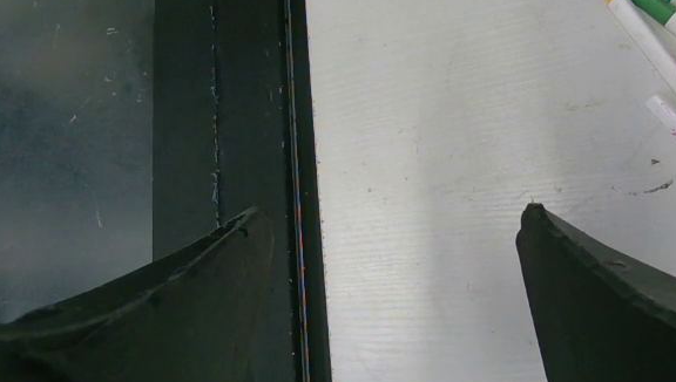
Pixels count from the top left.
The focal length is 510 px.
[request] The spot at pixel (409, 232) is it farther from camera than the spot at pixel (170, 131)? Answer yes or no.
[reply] No
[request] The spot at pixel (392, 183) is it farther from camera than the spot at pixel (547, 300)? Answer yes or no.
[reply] Yes
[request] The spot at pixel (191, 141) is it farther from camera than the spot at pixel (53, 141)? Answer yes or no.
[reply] No
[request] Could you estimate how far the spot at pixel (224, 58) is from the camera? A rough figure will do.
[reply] Around 0.44m
